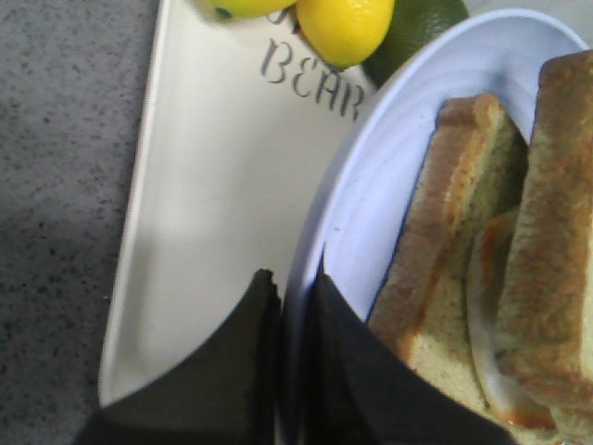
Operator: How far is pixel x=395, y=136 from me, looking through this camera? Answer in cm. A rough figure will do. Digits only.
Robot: 17
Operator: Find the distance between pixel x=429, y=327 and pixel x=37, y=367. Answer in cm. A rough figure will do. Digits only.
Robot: 13
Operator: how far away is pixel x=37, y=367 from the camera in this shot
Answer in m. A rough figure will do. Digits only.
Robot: 0.15
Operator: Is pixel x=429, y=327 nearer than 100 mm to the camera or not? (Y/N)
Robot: N
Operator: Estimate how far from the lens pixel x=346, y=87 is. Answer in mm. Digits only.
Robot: 298
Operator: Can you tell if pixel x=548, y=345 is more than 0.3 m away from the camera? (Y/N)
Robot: N
